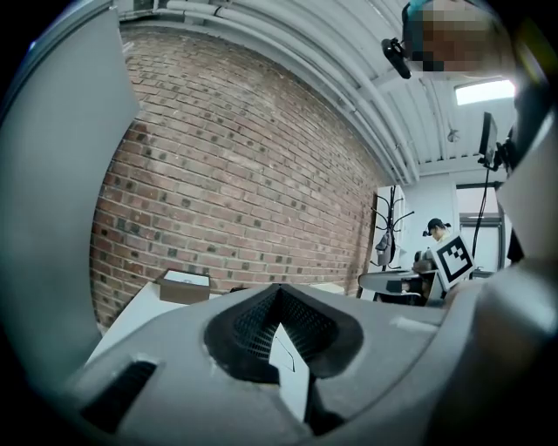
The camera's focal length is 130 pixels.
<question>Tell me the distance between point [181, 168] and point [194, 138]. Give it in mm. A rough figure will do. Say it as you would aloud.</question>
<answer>one hundred sixty-six millimetres</answer>
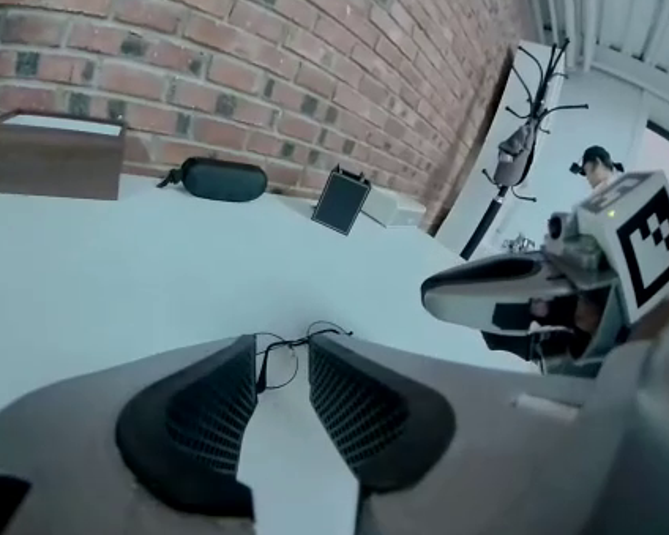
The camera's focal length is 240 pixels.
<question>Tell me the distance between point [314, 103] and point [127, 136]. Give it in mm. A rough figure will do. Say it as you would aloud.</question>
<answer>four hundred twelve millimetres</answer>
